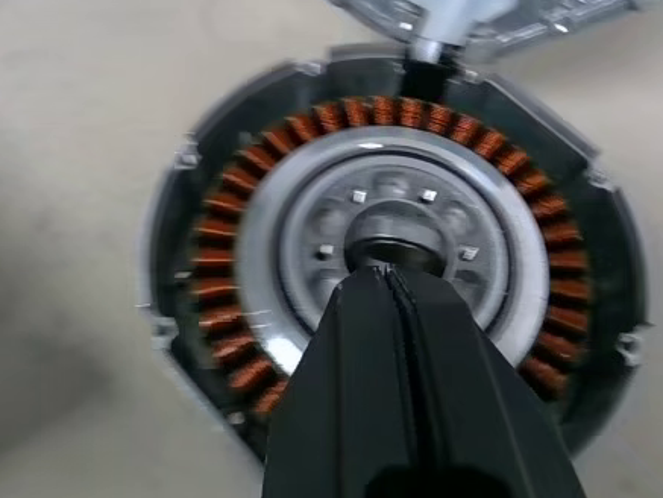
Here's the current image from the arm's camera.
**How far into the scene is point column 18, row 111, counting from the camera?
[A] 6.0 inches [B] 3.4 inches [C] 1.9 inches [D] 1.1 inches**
A

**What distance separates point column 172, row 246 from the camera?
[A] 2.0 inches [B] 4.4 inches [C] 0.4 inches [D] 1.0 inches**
B

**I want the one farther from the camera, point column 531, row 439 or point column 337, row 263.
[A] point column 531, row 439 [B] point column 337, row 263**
B

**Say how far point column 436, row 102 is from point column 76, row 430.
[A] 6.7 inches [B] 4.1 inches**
B

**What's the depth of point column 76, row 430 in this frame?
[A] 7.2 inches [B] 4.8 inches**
B

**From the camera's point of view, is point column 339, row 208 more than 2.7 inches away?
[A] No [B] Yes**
B

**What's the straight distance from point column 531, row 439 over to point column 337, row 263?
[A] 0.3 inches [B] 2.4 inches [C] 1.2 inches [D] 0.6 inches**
B

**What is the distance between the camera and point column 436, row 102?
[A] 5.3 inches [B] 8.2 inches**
A

